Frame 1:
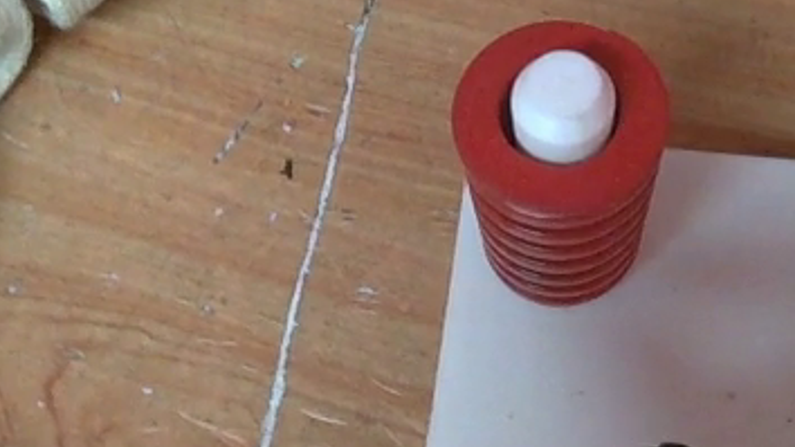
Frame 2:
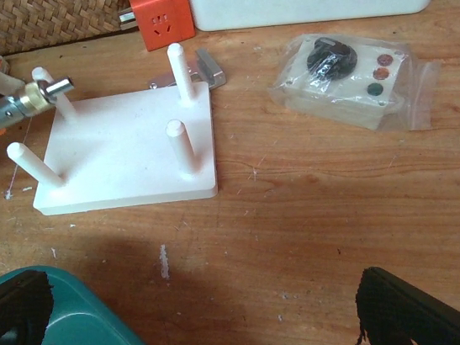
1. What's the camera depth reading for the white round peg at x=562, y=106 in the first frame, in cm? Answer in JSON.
{"value_cm": 11.1}
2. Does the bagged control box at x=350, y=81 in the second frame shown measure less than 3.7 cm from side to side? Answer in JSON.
{"value": false}
